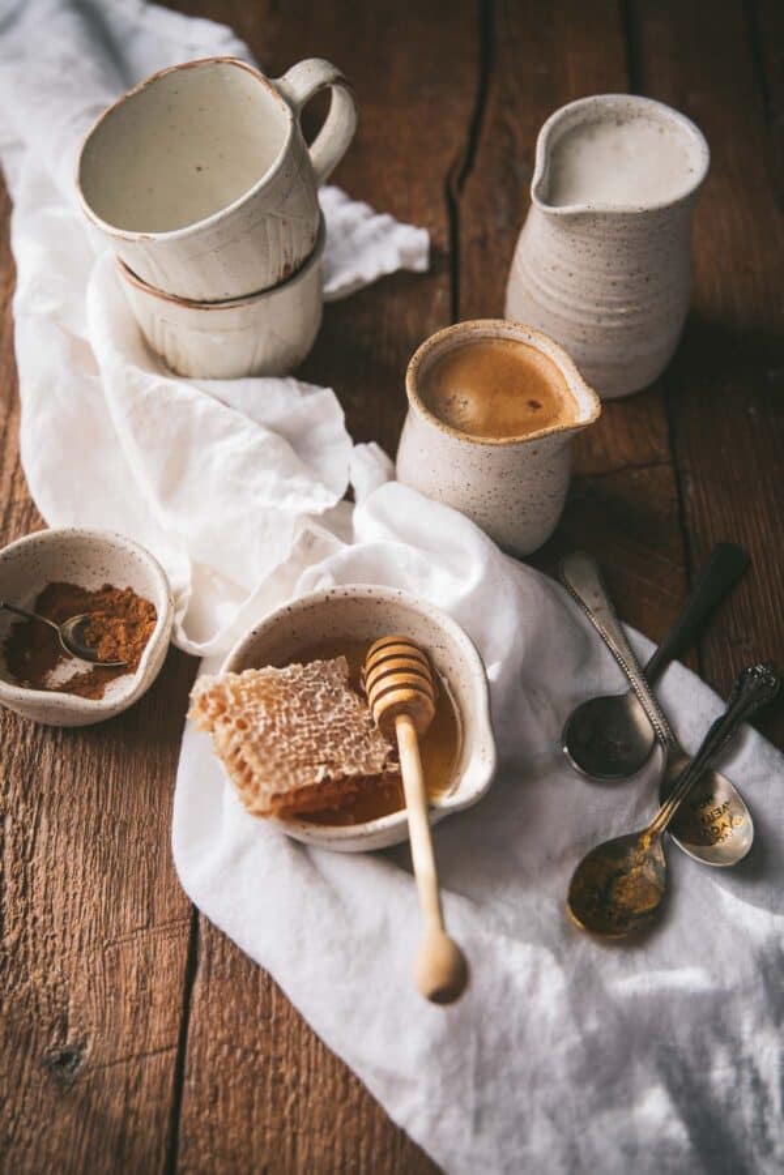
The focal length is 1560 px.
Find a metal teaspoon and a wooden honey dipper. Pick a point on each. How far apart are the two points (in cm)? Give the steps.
Metal teaspoon: pixel (715, 795), depth ≈ 59.6 cm
Wooden honey dipper: pixel (407, 725), depth ≈ 56.4 cm
Gap across the image ≈ 12.2 cm
Depth gap = 59.6 − 56.4 = 3.2 cm
Total distance = √(gap across the image² + depth gap²) = √(12.2² + 3.2²) = 12.6 cm
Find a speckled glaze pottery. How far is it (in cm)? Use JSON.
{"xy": [608, 259], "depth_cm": 63.7}
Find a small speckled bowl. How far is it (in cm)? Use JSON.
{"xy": [371, 626], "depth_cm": 60.1}
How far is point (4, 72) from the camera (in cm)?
77.9
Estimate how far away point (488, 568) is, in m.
0.615
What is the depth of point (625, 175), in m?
0.654
